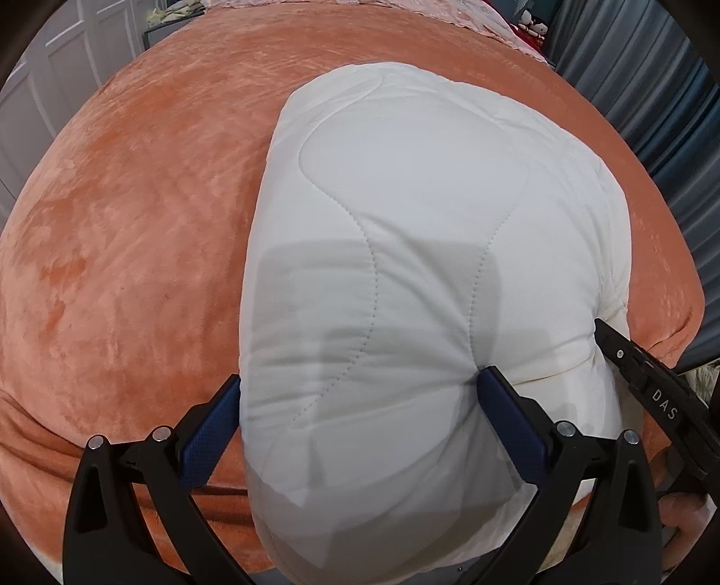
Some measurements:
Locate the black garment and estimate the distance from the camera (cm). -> I can't tell, because I don't see any black garment.
Locate the orange plush bed cover with one point. -> 135,252
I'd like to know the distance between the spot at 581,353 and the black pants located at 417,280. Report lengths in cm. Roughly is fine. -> I don't see the black pants anywhere in the frame.
